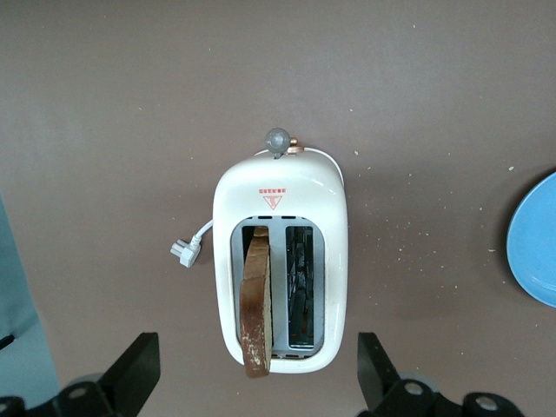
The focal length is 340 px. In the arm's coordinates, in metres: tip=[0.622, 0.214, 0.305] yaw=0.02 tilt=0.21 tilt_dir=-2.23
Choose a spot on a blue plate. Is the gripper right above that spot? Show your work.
Blue plate: at (532, 234)
Spot straight below the gripper: (292, 234)
Offset right in the picture ≈ 0.296 m
Offset up in the picture ≈ -0.042 m
Picture right, in the arm's axes = (cos(yaw), sin(yaw)) = (cos(0.02), sin(0.02)) = (1.000, 0.020)
Picture up, in the arm's axes = (-sin(yaw), cos(yaw)) = (-0.020, 1.000)
Move = offset right · picture right + offset up · picture up = 0.296 · (1.000, 0.020) + (-0.042) · (-0.020, 1.000) = (0.297, -0.036) m
New position = tip + move = (0.622, 0.214) + (0.297, -0.036) = (0.919, 0.178) m
Length of the move = √(0.297² + (-0.036)²) = 0.299 m
Lined up (within 0.02 m)? 0.299 ≥ 0.02, so no
